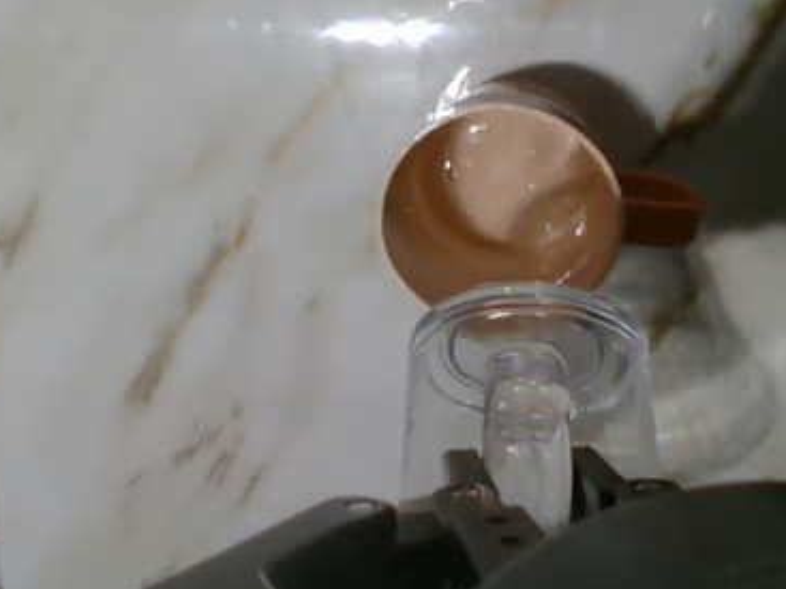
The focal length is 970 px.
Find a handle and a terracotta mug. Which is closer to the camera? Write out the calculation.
Handle: pixel (662, 204), depth: about 33.5 cm
Terracotta mug: pixel (510, 202), depth: about 42.0 cm
Compare the depths: 33.5 < 42.0
Answer: handle
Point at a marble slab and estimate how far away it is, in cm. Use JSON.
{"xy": [210, 20], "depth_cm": 43.2}
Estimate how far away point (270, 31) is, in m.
0.43
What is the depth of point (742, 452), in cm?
44.2
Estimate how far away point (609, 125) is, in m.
0.41
